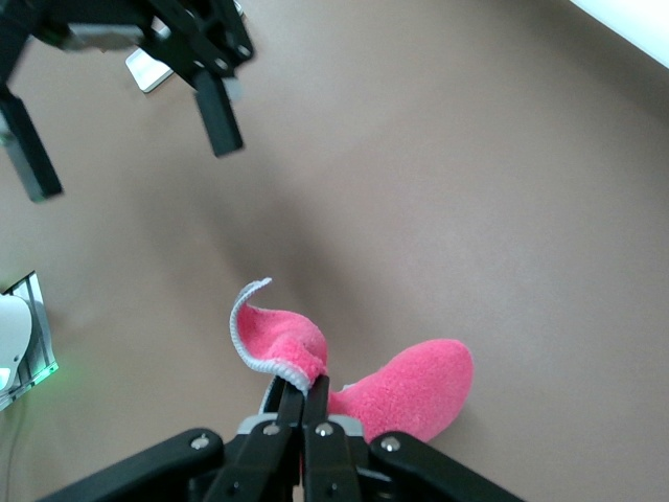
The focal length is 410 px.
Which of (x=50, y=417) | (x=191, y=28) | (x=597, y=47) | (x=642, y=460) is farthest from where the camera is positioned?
(x=50, y=417)

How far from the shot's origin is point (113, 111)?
2.564 ft

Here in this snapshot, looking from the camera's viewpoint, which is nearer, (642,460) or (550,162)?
(642,460)

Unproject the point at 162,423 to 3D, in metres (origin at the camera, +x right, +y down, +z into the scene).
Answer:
(-0.239, 0.233, 0.549)

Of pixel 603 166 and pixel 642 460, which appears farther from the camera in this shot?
pixel 603 166

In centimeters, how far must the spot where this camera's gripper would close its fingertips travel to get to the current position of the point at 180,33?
31.1

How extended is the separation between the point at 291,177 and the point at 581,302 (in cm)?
41.3

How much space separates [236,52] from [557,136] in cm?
39.7

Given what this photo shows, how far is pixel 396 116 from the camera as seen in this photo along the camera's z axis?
586 millimetres

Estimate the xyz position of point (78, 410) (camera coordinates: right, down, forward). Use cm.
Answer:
(-38.6, 23.6, 59.9)

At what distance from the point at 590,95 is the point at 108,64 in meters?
0.88

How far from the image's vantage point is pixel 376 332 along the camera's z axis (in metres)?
0.50

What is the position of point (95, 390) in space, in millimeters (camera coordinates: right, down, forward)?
(-362, 207, 601)

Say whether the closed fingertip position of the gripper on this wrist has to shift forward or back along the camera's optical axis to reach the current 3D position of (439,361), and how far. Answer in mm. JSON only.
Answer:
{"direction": "forward", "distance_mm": 113}

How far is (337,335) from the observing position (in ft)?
1.69

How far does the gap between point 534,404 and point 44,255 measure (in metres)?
0.81

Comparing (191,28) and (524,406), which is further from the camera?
(524,406)

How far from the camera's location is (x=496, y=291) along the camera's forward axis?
0.47 meters

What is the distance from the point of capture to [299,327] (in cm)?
24.0

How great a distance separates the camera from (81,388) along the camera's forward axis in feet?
2.00

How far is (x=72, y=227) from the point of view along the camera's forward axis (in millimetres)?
719

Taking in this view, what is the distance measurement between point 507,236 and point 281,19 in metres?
0.55

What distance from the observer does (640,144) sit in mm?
471

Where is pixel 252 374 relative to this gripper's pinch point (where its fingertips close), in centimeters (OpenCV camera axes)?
(-10.1, 10.1, 36.7)

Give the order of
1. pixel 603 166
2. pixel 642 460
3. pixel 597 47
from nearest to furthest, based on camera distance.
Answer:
pixel 642 460, pixel 603 166, pixel 597 47

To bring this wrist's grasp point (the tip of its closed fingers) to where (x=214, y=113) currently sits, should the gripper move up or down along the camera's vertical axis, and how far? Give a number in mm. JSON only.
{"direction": "up", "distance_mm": 183}

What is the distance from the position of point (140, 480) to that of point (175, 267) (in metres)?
0.57
